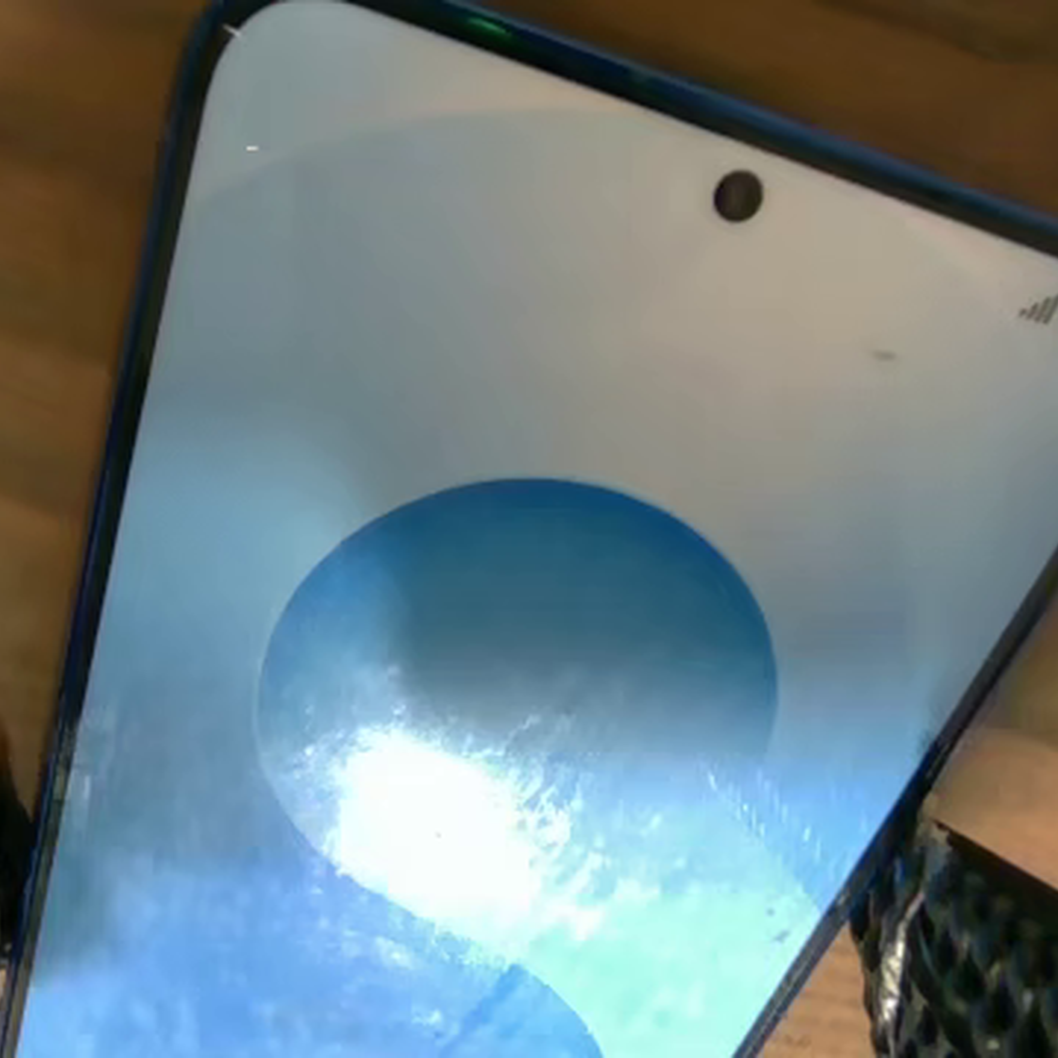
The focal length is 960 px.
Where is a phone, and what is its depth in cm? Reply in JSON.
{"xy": [642, 412], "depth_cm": 7.6}
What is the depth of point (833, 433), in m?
0.078
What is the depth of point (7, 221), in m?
0.072
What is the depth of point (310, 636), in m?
0.084
